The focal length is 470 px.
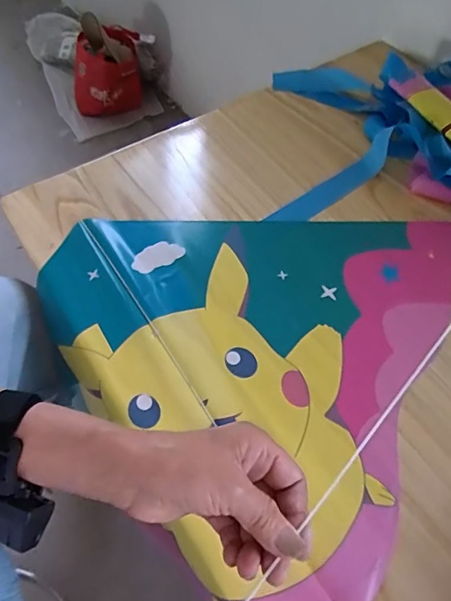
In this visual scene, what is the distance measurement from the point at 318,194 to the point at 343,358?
251mm

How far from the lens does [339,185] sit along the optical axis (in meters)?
0.68

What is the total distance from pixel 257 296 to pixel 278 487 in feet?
0.93

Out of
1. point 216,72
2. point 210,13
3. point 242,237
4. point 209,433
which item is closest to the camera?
point 209,433

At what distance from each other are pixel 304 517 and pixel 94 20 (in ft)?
4.78

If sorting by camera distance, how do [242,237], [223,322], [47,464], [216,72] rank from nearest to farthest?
[47,464], [223,322], [242,237], [216,72]

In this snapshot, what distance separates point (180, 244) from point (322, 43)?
1.28 metres

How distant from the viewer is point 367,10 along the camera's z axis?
1456 millimetres

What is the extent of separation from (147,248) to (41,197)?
18.3 cm

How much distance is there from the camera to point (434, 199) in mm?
668

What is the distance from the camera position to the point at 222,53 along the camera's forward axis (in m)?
1.52

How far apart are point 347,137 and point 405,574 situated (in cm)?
58.9

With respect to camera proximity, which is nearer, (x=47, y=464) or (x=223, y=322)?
(x=47, y=464)

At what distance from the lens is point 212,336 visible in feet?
1.78

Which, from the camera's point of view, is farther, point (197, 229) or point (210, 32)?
point (210, 32)

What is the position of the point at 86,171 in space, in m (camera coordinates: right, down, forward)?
(-0.214, -0.199, 0.692)

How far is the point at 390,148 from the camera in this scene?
0.72 m

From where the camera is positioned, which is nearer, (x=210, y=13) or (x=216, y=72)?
(x=210, y=13)

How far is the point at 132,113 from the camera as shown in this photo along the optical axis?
5.217 feet

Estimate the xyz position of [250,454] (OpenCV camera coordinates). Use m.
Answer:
(0.015, 0.101, 0.313)

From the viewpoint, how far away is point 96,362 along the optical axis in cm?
51.9

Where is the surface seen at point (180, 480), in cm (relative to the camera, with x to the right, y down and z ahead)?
(-2.8, 10.6, 28.0)

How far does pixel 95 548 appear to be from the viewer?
0.87 metres
